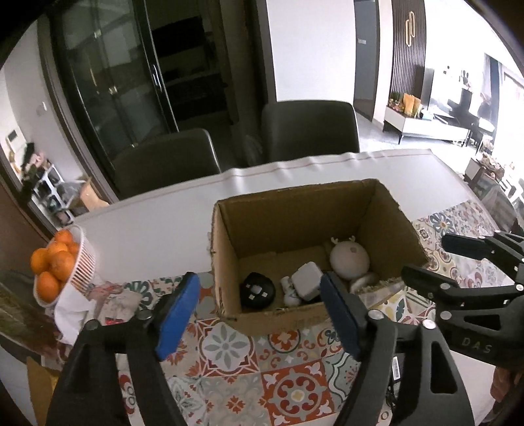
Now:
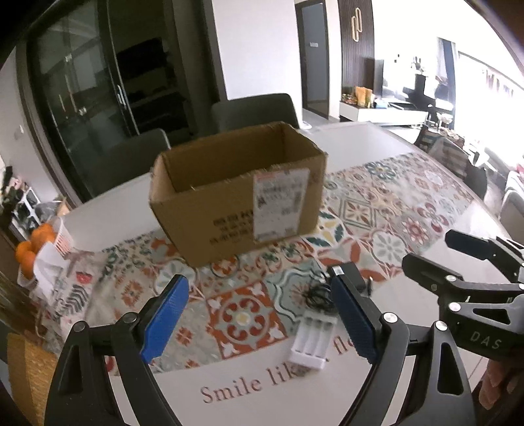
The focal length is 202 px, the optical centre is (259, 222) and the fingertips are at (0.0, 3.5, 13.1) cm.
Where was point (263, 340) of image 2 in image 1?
[312, 414]
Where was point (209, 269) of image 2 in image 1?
[267, 341]
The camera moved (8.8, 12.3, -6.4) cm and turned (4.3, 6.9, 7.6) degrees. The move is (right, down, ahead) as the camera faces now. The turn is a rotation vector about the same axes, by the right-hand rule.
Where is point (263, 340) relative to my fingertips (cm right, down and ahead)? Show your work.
Same point in image 1: (312, 414)
Lens distortion: too large to triangulate
Depth ≈ 23.7 cm
Right of the camera ≈ 0.5 cm
Down from the camera ≈ 15.8 cm
From the fingertips = (right, down, depth) - fingertips = (0.5, 15.8, 23.7) - (0.0, 3.5, 13.1) = (0.5, 12.3, 10.6) cm
Would closing now pinch that exact spot? no
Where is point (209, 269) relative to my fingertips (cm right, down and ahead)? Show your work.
Same point in image 1: (267, 341)
Lens distortion: too large to triangulate
Depth ≈ 32.3 cm
Right of the camera ≈ -8.3 cm
Down from the camera ≈ 7.8 cm
From the fingertips = (right, down, depth) - fingertips = (-8.3, 7.8, 32.3) - (0.0, 3.5, 13.1) = (-8.3, 4.3, 19.2) cm
Would closing now pinch that exact spot? no
